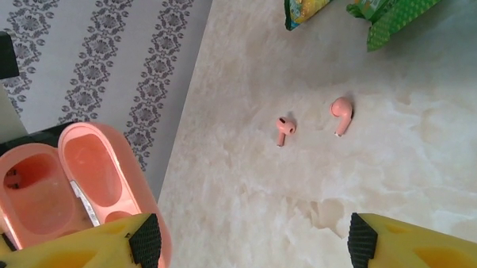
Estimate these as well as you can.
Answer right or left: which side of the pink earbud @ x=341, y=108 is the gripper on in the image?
Left

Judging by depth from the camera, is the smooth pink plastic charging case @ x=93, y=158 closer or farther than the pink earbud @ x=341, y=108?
Closer

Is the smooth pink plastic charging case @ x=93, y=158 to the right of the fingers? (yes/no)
No

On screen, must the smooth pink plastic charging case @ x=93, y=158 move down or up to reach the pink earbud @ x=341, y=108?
Up

